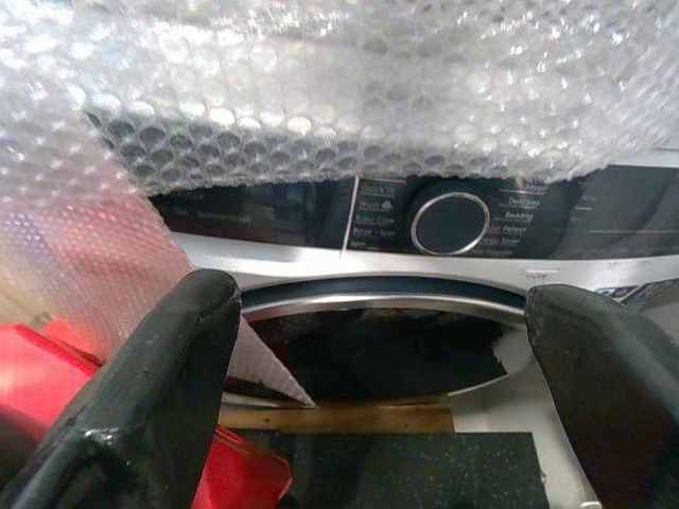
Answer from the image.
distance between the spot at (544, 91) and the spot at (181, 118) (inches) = 4.8
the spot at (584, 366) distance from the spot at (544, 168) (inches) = 4.8
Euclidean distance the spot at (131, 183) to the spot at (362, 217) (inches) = 4.8
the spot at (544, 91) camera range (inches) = 5.8
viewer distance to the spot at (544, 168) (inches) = 6.9
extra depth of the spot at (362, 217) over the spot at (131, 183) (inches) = 3.4
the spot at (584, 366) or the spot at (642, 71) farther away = spot at (642, 71)
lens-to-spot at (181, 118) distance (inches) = 5.3
